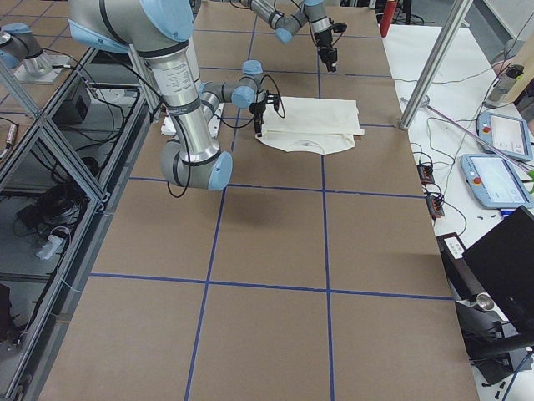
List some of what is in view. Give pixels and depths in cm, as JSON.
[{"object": "red cylinder", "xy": [389, 12], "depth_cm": 199.2}, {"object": "white-tipped reacher grabber stick", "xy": [450, 120], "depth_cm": 159.0}, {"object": "grey aluminium frame post", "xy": [457, 14], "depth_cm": 102.2}, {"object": "small orange-black electronics module", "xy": [425, 172], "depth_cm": 138.4}]
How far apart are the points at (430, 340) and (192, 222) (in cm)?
86.7
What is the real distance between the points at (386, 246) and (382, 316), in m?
0.25
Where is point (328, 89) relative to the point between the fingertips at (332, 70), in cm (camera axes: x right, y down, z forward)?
1.5, 3.1, 17.4
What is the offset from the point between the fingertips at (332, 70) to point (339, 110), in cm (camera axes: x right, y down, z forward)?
4.6, 17.1, 6.3
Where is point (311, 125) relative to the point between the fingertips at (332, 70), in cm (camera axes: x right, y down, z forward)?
-9.9, 26.0, -0.3
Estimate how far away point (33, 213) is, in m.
2.00
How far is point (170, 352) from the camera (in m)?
0.90
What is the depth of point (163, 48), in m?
0.64
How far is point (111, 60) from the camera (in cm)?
325.9
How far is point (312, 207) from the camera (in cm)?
119.2
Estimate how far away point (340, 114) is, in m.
1.50
